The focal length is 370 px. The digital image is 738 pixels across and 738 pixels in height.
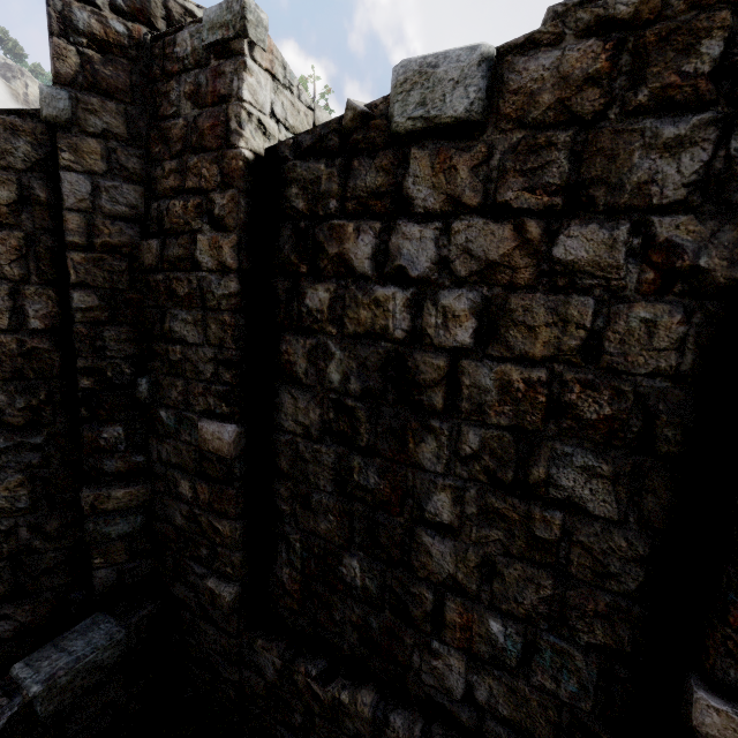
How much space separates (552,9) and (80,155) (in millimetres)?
3786

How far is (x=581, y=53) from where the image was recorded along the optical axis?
2.14m

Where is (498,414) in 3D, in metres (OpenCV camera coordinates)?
(0.90, 0.32, 2.57)

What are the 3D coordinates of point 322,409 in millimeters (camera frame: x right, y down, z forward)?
(-410, 359, 3238)

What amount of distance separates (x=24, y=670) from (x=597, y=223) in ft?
18.8

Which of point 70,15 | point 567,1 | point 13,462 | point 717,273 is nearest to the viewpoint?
point 717,273

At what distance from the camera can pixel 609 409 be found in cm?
228

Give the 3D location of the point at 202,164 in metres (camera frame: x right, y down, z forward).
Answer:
(-1.42, -1.75, 3.15)

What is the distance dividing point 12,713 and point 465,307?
190 inches

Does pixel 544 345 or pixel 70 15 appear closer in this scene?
pixel 544 345

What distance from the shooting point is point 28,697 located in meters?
3.11

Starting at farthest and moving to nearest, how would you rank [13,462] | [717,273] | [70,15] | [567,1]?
[13,462]
[70,15]
[567,1]
[717,273]

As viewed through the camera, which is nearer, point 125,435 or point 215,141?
point 215,141

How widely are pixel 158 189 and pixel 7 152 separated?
1237 millimetres

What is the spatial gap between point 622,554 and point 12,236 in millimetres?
5479

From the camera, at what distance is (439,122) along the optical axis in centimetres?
246

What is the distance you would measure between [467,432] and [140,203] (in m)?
3.63

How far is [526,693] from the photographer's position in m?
2.76

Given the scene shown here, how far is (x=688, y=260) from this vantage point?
2.02 metres

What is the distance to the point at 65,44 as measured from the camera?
3.04 meters

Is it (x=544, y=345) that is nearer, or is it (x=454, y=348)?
(x=544, y=345)

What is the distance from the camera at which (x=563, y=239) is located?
89.4 inches

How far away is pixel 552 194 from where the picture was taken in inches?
89.5
